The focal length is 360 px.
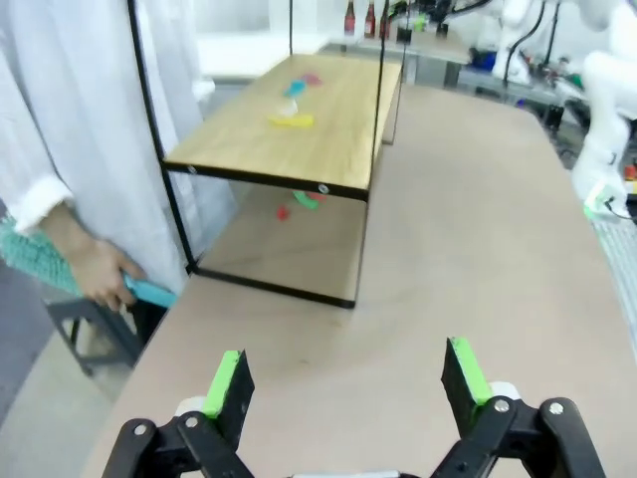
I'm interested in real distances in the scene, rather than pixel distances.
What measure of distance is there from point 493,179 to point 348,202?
0.934ft

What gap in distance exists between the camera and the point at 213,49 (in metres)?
1.27

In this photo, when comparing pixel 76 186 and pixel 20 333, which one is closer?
pixel 76 186

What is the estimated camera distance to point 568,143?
227.6cm

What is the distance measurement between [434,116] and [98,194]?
0.72 m

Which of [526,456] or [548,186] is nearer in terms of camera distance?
[526,456]

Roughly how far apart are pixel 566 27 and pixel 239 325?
320.9cm

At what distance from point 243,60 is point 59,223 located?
3.063ft

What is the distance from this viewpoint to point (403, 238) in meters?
0.48

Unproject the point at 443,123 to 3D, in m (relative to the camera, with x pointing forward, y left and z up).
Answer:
(0.759, -0.273, 0.274)

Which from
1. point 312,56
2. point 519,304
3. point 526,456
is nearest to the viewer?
point 526,456

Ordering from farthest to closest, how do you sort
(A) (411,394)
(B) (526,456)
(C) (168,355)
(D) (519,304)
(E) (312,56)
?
(E) (312,56)
(D) (519,304)
(C) (168,355)
(A) (411,394)
(B) (526,456)

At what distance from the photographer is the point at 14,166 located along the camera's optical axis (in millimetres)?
341

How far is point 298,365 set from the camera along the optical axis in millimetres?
347

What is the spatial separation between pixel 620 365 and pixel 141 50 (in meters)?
0.62

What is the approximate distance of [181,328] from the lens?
37.4 cm

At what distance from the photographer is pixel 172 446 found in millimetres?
86

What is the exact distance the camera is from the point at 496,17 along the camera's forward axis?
1554mm

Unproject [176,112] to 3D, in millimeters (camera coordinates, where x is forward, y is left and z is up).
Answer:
(526, 236, 215)

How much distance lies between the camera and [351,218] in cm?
51.3

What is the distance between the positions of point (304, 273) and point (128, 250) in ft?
0.99

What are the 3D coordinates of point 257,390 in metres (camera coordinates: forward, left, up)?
(0.325, 0.063, -0.140)

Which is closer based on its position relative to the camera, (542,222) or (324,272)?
(324,272)
